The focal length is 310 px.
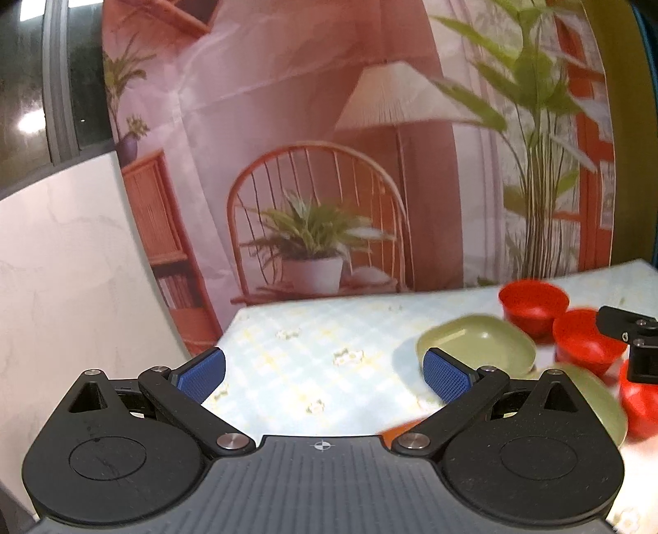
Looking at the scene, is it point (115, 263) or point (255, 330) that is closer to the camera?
point (255, 330)

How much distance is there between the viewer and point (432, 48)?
431mm

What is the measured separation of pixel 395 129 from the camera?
0.527m

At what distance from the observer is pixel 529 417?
59 mm

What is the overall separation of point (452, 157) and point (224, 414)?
587mm

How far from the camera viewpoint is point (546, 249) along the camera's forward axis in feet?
1.767

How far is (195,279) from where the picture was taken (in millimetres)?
810

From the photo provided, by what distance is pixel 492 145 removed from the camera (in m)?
0.489

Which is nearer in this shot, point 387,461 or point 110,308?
point 387,461

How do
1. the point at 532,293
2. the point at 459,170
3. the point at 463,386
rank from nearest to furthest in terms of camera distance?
the point at 463,386 < the point at 532,293 < the point at 459,170

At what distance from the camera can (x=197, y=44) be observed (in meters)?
0.518

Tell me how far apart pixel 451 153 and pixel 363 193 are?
195mm

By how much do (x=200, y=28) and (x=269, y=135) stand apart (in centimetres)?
34.6

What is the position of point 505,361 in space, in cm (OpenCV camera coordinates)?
(24.4, 11.1, 35.2)

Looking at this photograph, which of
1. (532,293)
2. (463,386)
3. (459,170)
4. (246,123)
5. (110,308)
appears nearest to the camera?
(463,386)

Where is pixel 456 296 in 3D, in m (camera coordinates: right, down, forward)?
(0.248, 0.033, 0.541)

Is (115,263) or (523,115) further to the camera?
(115,263)

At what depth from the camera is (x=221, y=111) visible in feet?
1.926

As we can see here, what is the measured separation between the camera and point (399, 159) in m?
0.552

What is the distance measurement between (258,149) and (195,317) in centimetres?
53.5

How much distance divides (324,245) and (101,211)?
2.445ft

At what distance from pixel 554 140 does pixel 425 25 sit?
13.24 inches

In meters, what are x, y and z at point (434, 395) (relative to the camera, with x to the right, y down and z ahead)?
(0.136, 0.144, 0.343)
